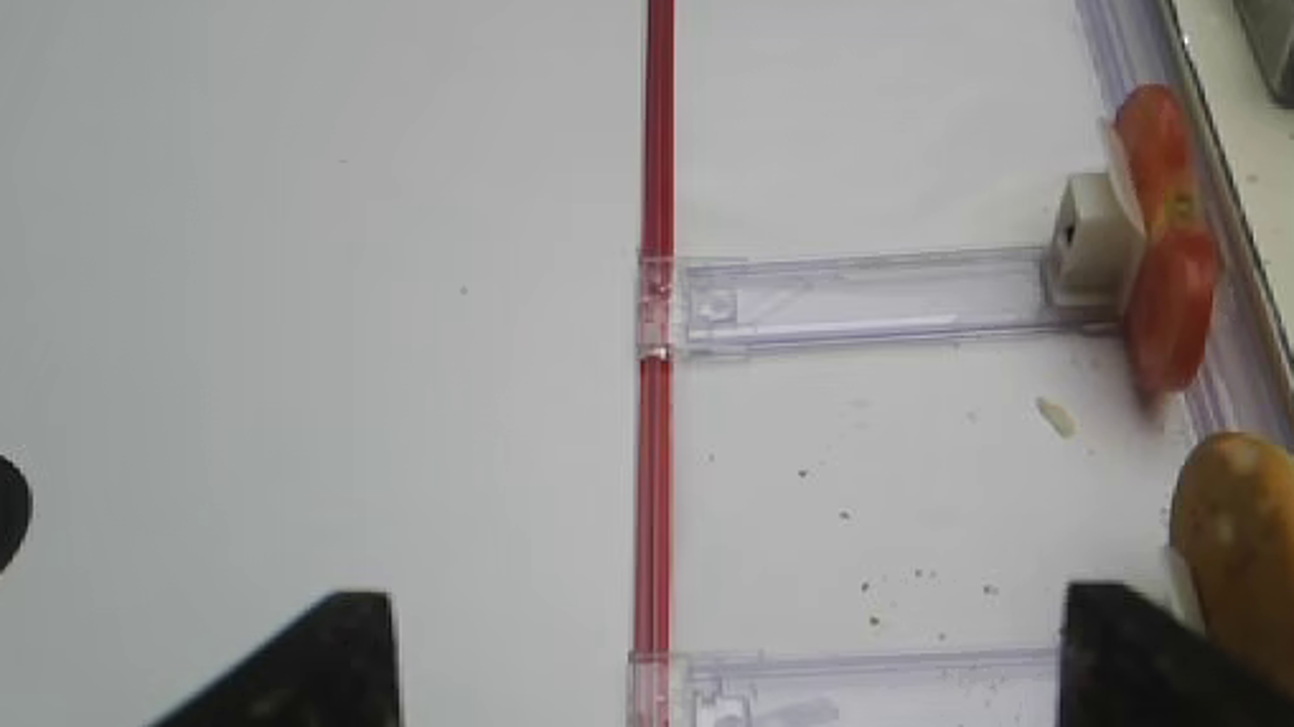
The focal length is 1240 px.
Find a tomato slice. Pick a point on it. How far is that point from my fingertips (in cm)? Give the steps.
Where the fingertips would meet: at (730, 674), depth ≈ 12.1 cm
Tomato slice: at (1170, 298), depth ≈ 34.2 cm
Ahead = object depth − fingertip depth = 34.2 − 12.1 = 22.1 cm
Right of the fingertips ≈ 12.2 cm
Down from the fingertips ≈ -5.2 cm
Distance = √(ahead² + right² + down²) = √(22.1² + 12.2² + (-5.2)²) = 25.8 cm
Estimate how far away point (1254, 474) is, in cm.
26.7
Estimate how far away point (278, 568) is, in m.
0.37
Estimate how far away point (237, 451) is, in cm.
39.5
